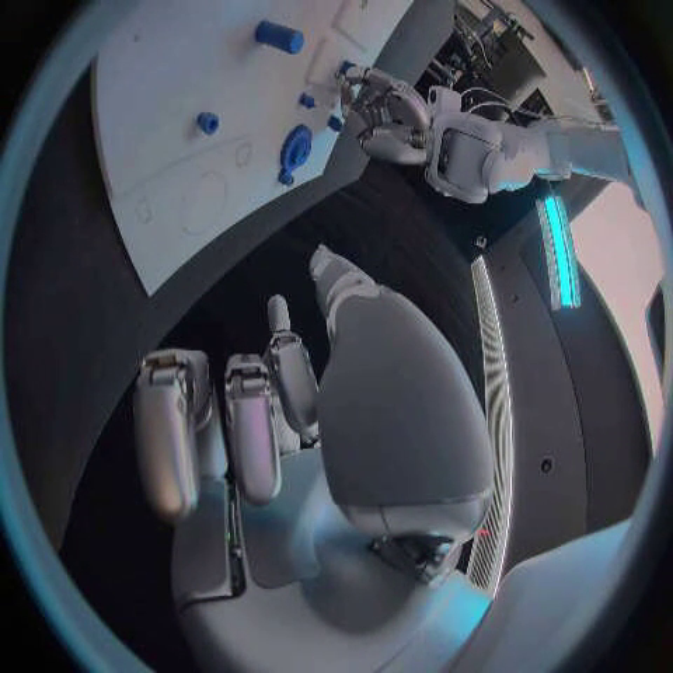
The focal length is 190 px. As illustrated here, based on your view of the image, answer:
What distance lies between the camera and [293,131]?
0.201m

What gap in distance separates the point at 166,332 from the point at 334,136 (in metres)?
0.415

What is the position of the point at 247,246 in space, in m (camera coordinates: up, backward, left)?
(0.138, -0.326, 0.159)

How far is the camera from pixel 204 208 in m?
0.166

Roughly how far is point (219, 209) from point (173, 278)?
0.306 feet

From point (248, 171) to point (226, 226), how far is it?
0.069 metres

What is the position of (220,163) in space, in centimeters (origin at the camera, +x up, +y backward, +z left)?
(14.4, -14.6, 11.4)

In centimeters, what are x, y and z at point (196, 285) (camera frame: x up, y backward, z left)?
(6.3, -24.9, 20.9)

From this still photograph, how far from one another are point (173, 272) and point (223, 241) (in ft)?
0.313

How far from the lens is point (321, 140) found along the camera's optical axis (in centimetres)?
27.6

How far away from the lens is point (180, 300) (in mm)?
227

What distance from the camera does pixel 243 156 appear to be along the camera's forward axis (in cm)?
16.6

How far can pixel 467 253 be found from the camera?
224.6 centimetres

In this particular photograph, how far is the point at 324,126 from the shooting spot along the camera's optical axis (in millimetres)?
249

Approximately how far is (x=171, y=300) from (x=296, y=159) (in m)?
0.243

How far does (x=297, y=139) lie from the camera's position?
0.208m

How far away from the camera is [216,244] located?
239mm
